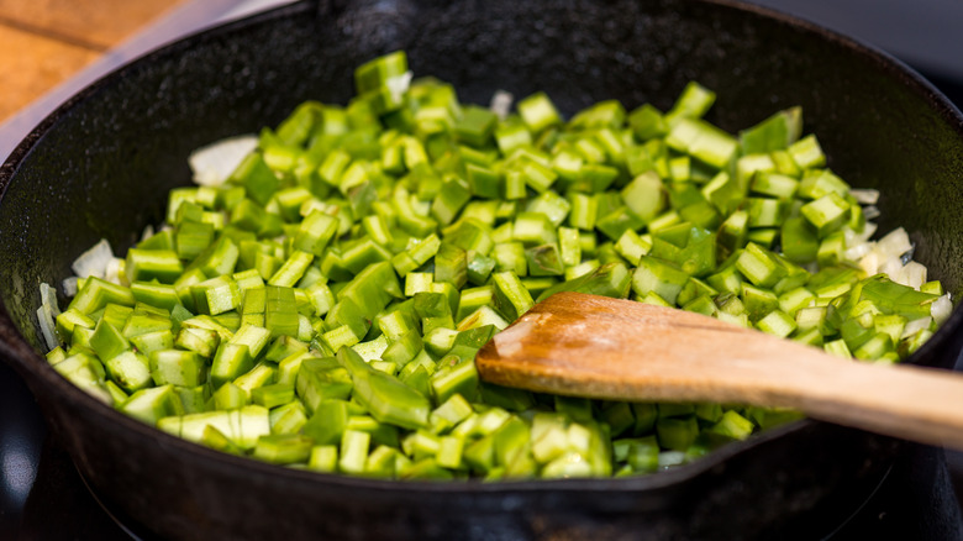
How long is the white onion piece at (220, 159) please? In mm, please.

It measures roughly 22 millimeters.

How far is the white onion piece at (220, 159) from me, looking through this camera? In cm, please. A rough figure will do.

It's roughly 40 centimeters from the lens.

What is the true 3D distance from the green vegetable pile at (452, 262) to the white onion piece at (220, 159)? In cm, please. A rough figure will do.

roughly 9 centimeters

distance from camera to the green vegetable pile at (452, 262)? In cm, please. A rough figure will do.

35 centimeters from the camera.

